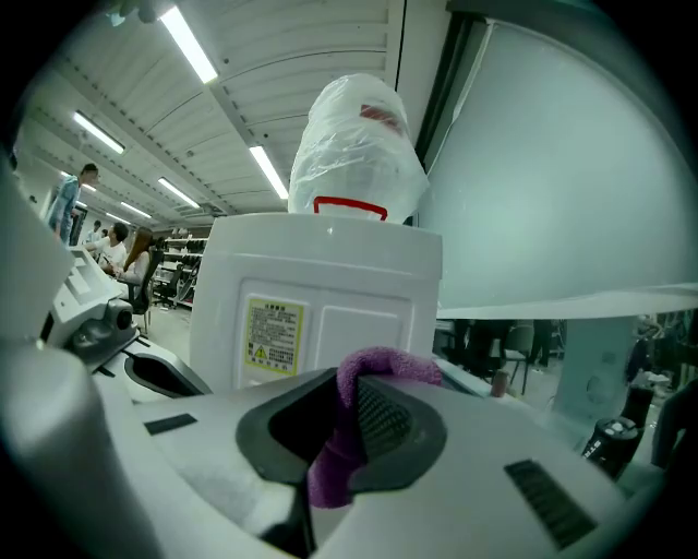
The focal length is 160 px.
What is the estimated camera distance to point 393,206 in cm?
22.9

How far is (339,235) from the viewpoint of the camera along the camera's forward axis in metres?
0.16

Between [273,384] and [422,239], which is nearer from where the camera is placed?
[273,384]

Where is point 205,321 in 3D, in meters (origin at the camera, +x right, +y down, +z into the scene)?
(-0.163, 0.041, 0.151)

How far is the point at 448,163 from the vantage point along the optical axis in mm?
882

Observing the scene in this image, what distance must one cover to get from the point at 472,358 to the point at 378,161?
170.7 cm

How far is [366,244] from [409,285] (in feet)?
0.18

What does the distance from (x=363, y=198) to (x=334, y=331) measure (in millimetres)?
185

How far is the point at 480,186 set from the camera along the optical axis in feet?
1.90

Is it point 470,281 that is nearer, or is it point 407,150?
point 407,150

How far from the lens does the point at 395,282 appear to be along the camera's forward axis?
149mm

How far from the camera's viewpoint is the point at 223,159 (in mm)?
1958

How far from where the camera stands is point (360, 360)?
0.319 ft

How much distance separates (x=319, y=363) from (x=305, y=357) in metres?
0.01

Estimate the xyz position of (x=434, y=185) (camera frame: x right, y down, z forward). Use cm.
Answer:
(69.7, -81.9, 114.9)

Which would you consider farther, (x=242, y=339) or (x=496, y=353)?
(x=496, y=353)

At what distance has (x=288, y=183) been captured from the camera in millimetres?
2663

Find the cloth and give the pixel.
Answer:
(333, 460)
